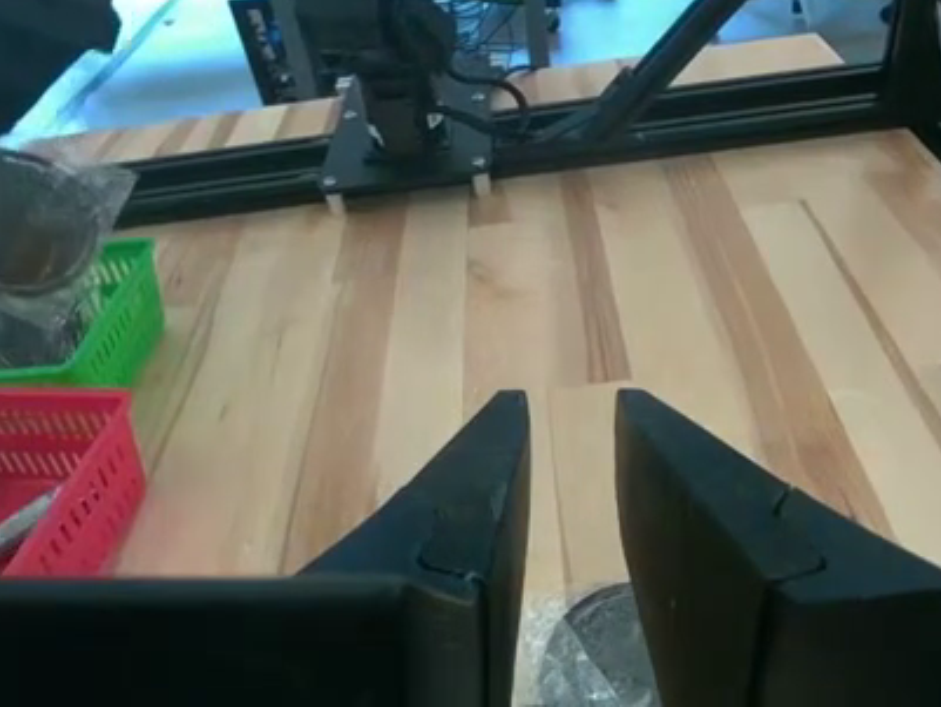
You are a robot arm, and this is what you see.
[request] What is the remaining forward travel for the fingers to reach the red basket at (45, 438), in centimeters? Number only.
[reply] 22.2
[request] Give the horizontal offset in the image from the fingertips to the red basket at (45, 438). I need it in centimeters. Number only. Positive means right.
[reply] -23.7
